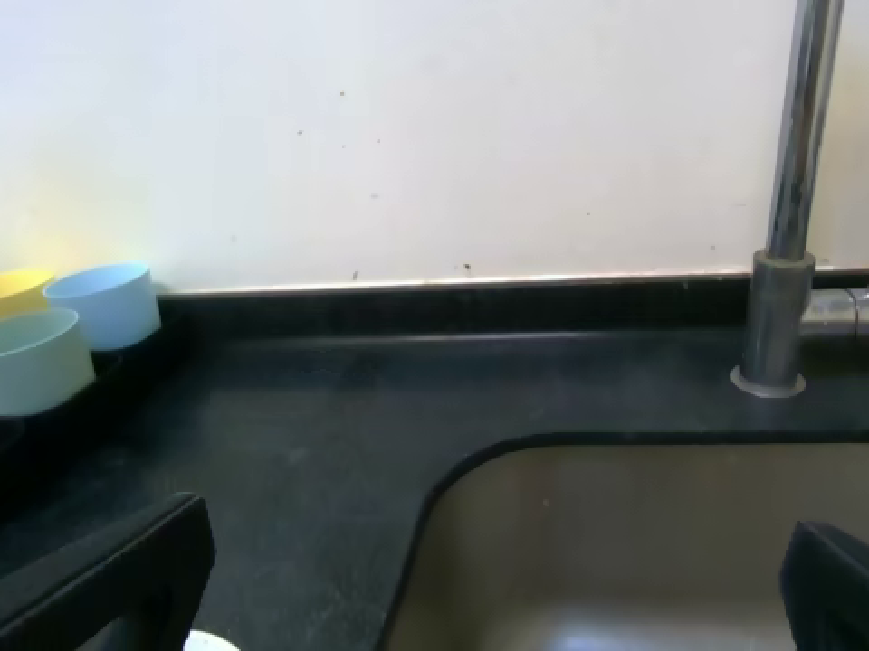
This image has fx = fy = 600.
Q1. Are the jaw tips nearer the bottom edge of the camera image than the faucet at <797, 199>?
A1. Yes.

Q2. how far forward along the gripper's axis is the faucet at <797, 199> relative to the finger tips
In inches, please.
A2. I'd say 10.9 in.

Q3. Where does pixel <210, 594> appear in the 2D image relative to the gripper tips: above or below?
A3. In the 2D image, pixel <210, 594> is below the gripper tips.

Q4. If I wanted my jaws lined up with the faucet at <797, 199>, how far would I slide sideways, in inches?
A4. Roughly 6.8 in to the right for the faucet at <797, 199>.

